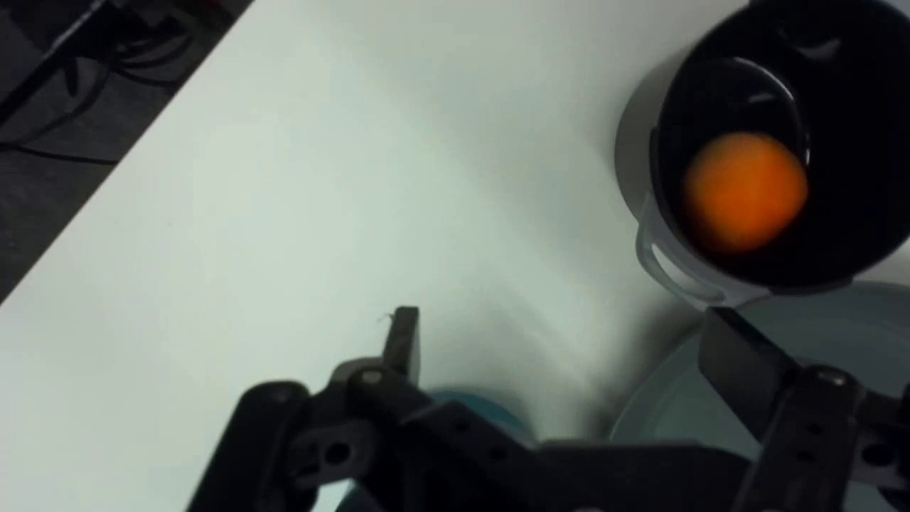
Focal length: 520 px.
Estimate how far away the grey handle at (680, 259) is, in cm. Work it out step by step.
Real span ≈ 5.2 cm
Opposite edges: (639, 226), (737, 306)
Span in the image = √((737 - 639)² + (306 - 226)²) = 127 px
Depth = focal length × real span / span in the image = 520 × 5.2 / 127 = 21.3 cm
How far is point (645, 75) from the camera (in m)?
0.284
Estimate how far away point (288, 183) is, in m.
0.300
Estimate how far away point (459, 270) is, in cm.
30.6
